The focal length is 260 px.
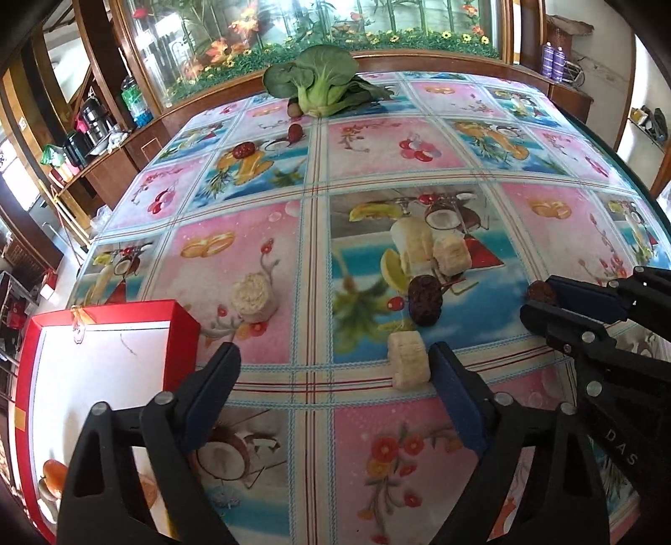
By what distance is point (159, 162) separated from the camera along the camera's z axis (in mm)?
312

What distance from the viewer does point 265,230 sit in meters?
0.181

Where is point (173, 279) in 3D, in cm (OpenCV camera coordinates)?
(-12.2, 0.3, 17.1)

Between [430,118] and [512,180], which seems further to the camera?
[430,118]

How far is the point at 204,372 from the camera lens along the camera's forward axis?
81 mm

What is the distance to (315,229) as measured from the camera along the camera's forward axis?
173mm

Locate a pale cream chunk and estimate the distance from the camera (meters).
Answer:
(409, 365), 0.095 meters

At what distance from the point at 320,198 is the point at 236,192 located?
0.086m

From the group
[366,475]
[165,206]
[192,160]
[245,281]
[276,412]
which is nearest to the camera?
[366,475]

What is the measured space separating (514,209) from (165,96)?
1466 mm

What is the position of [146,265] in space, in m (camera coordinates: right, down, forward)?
(-0.166, -0.010, 0.188)

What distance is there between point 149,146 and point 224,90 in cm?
48.5

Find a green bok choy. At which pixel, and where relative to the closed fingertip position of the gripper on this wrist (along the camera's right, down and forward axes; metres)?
[323,86], offset (-0.011, -0.269, 0.125)

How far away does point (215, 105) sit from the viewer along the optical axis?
0.907 m

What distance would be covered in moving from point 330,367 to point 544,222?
0.614 feet

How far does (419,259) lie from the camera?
0.146 m

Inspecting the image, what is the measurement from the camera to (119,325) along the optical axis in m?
0.141

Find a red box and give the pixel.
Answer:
[105, 356]

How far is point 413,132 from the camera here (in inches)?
9.31

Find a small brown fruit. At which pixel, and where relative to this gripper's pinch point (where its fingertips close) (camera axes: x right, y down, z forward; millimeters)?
(294, 109), offset (-52, -260, 163)
